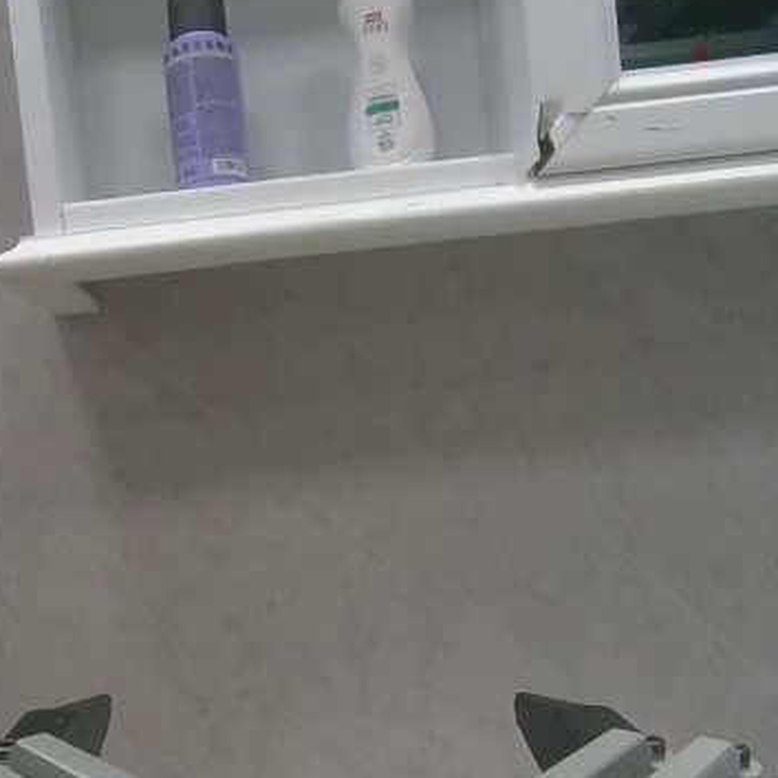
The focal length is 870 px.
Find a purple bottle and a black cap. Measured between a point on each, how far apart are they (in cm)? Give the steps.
Purple bottle: pixel (201, 58), depth ~ 49.8 cm
Black cap: pixel (195, 5), depth ~ 49.2 cm
Offset across the image ~ 2.8 cm
Depth offset = 49.8 - 49.2 = 0.6 cm
Straight-line distance = sqrt(offset across the image**2 + depth offset**2) = sqrt(2.8**2 + 0.6**2) = 2.9 cm
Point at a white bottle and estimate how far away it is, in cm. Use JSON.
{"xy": [391, 124], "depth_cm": 49.6}
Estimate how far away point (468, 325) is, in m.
0.584
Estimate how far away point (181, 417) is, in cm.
59.4
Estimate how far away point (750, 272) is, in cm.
57.7
